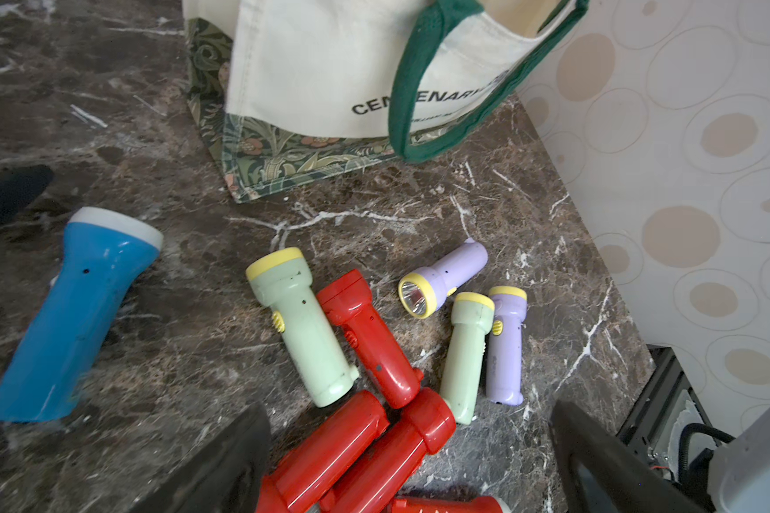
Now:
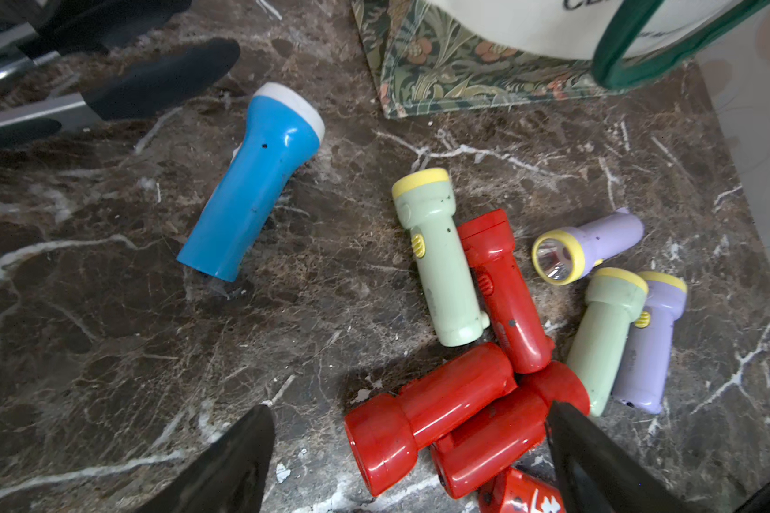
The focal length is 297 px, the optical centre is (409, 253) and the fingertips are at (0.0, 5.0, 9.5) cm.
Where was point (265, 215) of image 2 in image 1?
[101, 335]
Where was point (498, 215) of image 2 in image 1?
[352, 276]
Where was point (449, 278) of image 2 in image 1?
[311, 345]
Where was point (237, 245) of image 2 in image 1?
[63, 380]
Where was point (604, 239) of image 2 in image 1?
[452, 271]
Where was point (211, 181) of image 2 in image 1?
[31, 311]
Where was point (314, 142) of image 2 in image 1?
[150, 251]
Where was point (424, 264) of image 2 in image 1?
[287, 337]
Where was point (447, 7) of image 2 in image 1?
[261, 117]
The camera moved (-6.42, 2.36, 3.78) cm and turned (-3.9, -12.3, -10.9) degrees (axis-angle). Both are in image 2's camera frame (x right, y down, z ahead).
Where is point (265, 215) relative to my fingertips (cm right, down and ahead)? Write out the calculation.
Match in image 1: (101, 335)
Lens distortion: small
With the camera's turn undone = (101, 335) rotated by (3.9, 12.3, 10.9) degrees = (206, 258)
Disparity in x = 206 - 265 = -59 px
Pixels from centre = 206 - 409 = -203 px
Depth = (focal length * move right - pixels from centre * move ahead) / disparity = (297 * (-6.42) - (-203) * 3.78) / (-59) = (-1906.74 - (-767.34)) / (-59) = -1139.4 / (-59) = 19.3 cm
Right of the camera ≈ -9.4 cm
Down from the camera ≈ -2.3 cm
Offset = (right, down, depth) - fingertips = (-9.4, -2.3, 19.3) - (0.0, 5.0, 9.5) = (-9.4, -7.3, 9.8) cm
Between the fingers? no
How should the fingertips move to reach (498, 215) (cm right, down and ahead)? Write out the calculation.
Match in image 1: (352, 276)
Lens distortion: small
With the camera's turn undone = (352, 276) rotated by (3.9, 12.3, 10.9) degrees = (415, 251)
Disparity in x = 415 - 498 = -83 px
Pixels from centre = 415 - 409 = 6 px
Depth = (focal length * move right - pixels from centre * move ahead) / disparity = (297 * (-6.42) - 6 * 3.78) / (-83) = (-1906.74 - 22.68) / (-83) = -1929.42 / (-83) = 23.2 cm
Right of the camera ≈ 7.0 cm
Down from the camera ≈ -2.7 cm
Offset = (right, down, depth) - fingertips = (7.0, -2.7, 23.2) - (0.0, 5.0, 9.5) = (7.0, -7.7, 13.7) cm
Between the fingers? no
